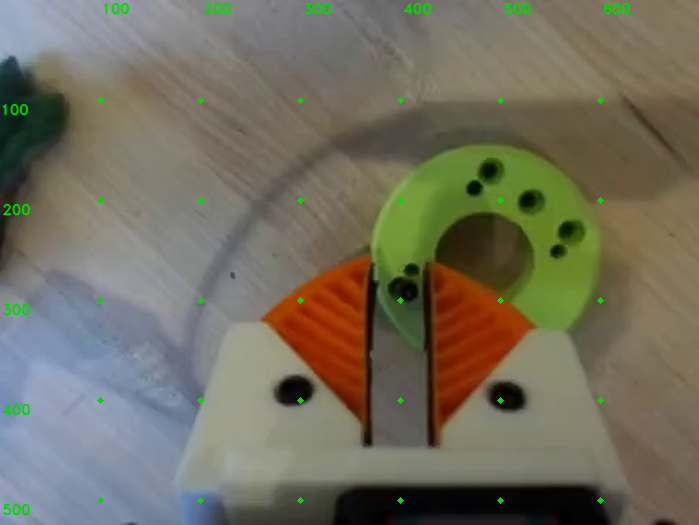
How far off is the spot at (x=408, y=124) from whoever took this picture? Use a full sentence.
Measured from the camera, the spot at (x=408, y=124) is 0.216m away.

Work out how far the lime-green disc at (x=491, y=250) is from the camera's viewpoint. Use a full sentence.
From the lens, the lime-green disc at (x=491, y=250) is about 0.217m away.

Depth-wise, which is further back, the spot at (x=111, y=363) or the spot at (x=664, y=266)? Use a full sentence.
Checking the spot at (x=111, y=363) against the spot at (x=664, y=266), the farther from the camera turns out to be the spot at (x=111, y=363).

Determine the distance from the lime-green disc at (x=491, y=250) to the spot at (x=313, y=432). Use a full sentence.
A string stretched from the lime-green disc at (x=491, y=250) to the spot at (x=313, y=432) would measure 0.122m.

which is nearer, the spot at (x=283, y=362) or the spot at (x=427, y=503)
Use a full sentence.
Out of the spot at (x=283, y=362) and the spot at (x=427, y=503), closest to the camera is the spot at (x=427, y=503).

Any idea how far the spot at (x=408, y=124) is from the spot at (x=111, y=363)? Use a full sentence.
A string stretched from the spot at (x=408, y=124) to the spot at (x=111, y=363) would measure 0.177m.

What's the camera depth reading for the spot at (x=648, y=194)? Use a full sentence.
The z-distance from the camera to the spot at (x=648, y=194) is 0.206m.

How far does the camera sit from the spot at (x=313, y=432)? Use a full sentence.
From the viewpoint of this photo, the spot at (x=313, y=432) is 0.125m away.

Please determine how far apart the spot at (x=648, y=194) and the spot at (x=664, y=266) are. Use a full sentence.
From the spot at (x=648, y=194) to the spot at (x=664, y=266) it is 0.031m.

